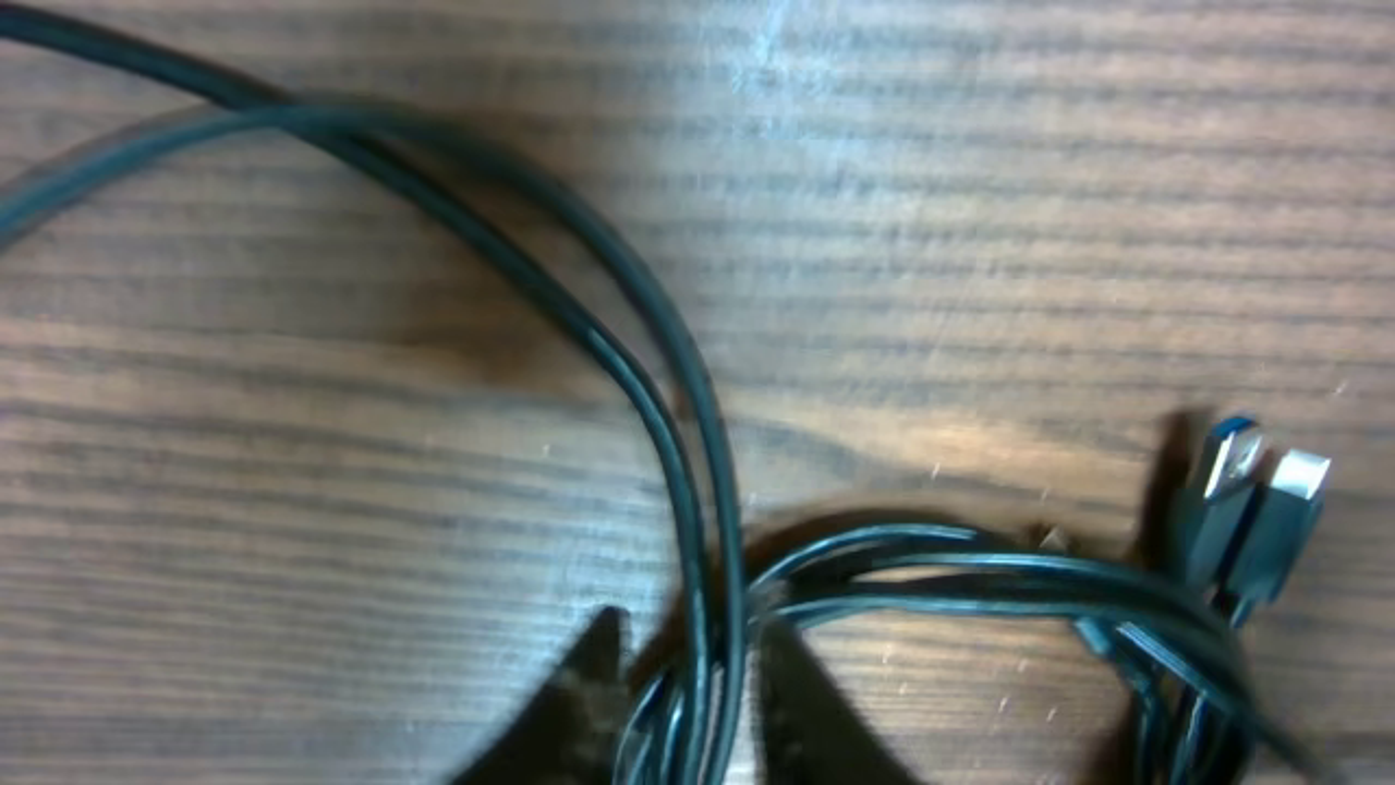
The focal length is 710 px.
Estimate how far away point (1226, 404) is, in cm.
13.5
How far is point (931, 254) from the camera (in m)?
0.12
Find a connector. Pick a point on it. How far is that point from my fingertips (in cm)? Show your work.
Where the fingertips would meet: at (693, 644), depth: about 9.5 cm
Connector: at (1287, 509), depth: about 13.5 cm
Ahead = object depth - fingertip depth = 13.5 - 9.5 = 4.0 cm
Right of the fingertips: about 11.4 cm
Down from the fingertips: about -1.2 cm
Straight-line distance = sqrt(ahead^2 + right^2 + down^2) = sqrt(4.0^2 + 11.4^2 + (-1.2)^2) = 12.1 cm
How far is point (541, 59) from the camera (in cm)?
10.1
